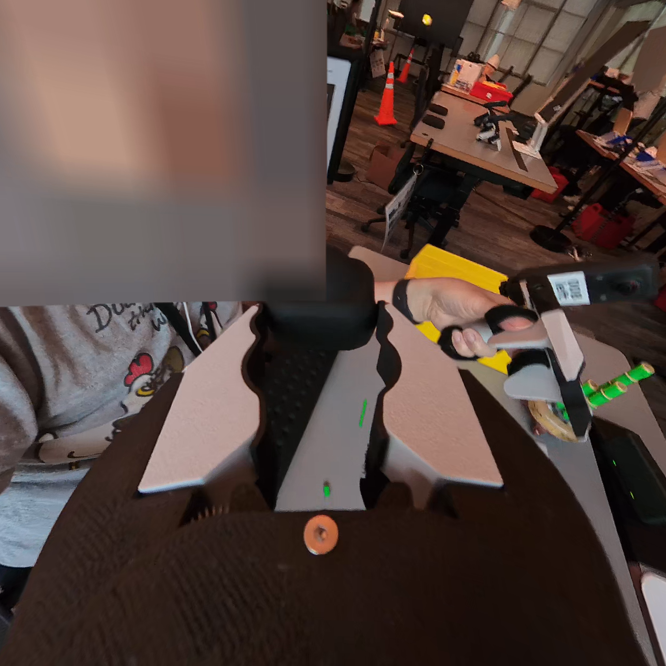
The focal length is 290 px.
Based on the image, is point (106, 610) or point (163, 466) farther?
point (163, 466)

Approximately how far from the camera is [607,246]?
3.22 meters

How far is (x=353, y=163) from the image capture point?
3242 millimetres

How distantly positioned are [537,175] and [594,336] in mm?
1312

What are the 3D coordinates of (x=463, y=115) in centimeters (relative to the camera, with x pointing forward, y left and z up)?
(211.6, -93.4, 155.9)

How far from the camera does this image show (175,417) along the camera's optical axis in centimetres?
7.6

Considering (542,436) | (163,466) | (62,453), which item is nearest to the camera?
(163,466)

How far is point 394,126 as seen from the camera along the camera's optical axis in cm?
461.9

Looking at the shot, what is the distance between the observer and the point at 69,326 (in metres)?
0.24

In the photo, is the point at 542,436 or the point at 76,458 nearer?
the point at 76,458

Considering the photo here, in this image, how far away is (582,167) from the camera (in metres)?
3.77

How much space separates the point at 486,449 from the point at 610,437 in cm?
72.5

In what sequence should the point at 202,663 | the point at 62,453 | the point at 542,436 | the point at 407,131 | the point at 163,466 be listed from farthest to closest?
the point at 407,131 → the point at 542,436 → the point at 62,453 → the point at 163,466 → the point at 202,663

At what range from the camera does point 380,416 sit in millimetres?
77

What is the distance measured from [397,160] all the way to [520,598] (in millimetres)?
3469

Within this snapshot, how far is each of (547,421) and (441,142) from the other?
1.46m

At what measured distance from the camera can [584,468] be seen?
52.4 centimetres

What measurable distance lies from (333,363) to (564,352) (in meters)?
0.35

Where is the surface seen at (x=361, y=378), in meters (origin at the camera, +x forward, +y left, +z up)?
(0.533, -0.050, -0.082)

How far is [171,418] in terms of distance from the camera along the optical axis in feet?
0.25

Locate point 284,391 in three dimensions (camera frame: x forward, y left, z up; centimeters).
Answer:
(45.8, 7.7, -9.0)

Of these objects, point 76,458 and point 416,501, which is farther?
point 76,458

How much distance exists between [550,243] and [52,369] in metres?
3.64
